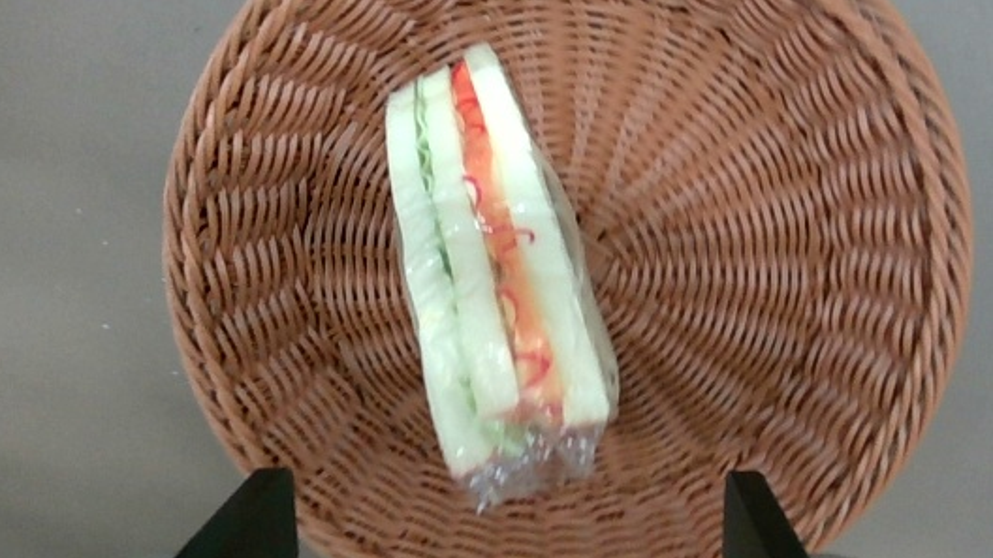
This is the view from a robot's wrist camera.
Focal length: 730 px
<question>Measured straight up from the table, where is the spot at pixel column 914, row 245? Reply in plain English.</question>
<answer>Its height is 49 millimetres.</answer>
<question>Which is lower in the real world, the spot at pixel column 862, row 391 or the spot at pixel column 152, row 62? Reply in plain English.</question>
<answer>It's the spot at pixel column 152, row 62.</answer>
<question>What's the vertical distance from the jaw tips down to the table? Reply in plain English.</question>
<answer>The tips are 159 millimetres up.</answer>
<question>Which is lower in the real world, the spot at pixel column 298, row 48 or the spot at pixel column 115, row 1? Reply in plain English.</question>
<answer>The spot at pixel column 115, row 1 is lower.</answer>
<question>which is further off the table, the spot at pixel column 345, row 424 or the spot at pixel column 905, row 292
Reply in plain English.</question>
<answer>The spot at pixel column 905, row 292 is higher.</answer>
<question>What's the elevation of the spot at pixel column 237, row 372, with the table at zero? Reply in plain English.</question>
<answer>Its height is 45 millimetres.</answer>
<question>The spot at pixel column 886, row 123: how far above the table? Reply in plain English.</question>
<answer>It's 48 millimetres up.</answer>
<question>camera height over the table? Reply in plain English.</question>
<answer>The camera is at 308 millimetres.</answer>
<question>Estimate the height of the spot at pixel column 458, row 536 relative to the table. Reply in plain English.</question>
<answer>It's 33 millimetres up.</answer>
